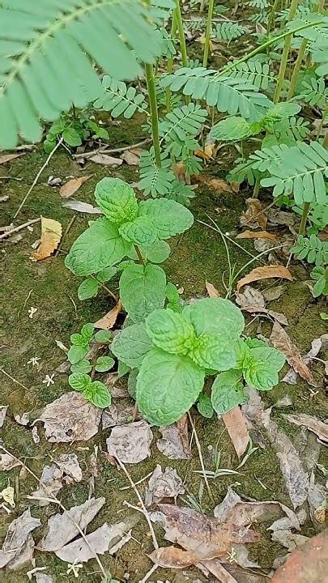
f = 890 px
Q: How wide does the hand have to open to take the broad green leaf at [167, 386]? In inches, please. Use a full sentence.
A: In reality, the broad green leaf at [167, 386] is 1.7 inches wide.
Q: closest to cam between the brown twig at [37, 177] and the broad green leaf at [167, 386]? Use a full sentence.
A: Of the brown twig at [37, 177] and the broad green leaf at [167, 386], the shallower in depth is the broad green leaf.
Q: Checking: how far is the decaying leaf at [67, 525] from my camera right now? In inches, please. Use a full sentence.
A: The decaying leaf at [67, 525] sits 24.8 inches from the camera.
